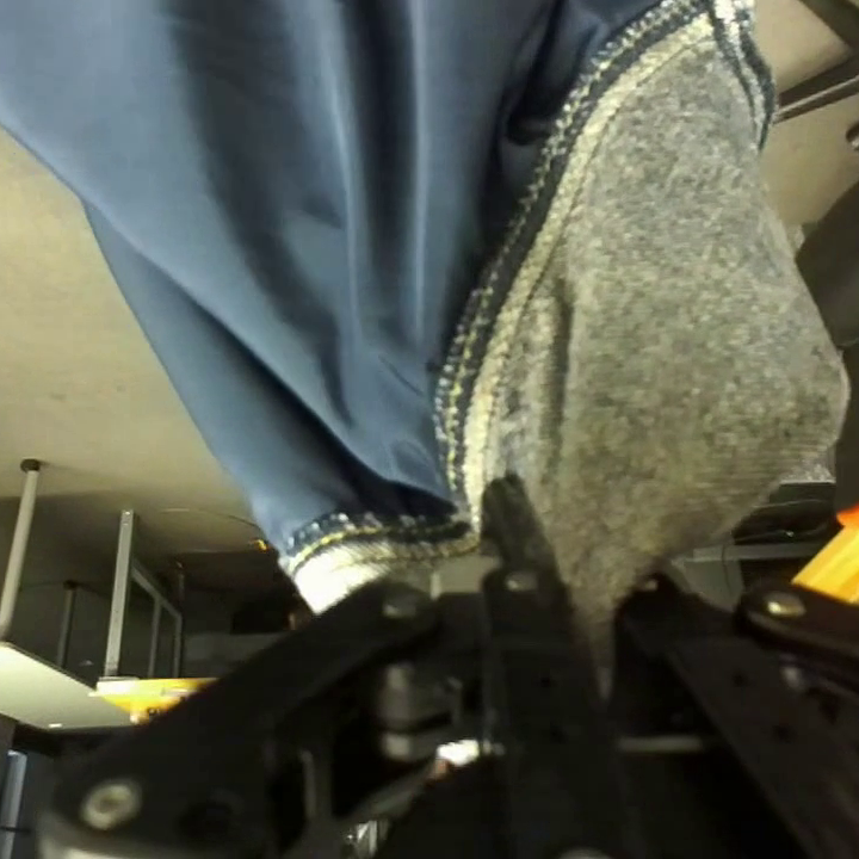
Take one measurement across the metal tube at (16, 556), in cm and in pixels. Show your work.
True size ≈ 69.6 cm
Endpoints: (3, 640), (32, 459)
Size in the image = sqrt((32 - 3)^2 + (640 - 459)^2) = 183 px
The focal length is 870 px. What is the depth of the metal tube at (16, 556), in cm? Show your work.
Depth = focal length * true size / size in the image = 870 * 69.6 / 183 = 330.9 cm
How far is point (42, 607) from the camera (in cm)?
457.1
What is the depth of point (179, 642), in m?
4.663
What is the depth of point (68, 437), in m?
3.207
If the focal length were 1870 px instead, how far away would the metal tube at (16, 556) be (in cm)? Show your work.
Depth = focal length * true size / size in the image = 1870 * 69.6 / 183 = 711.2 cm
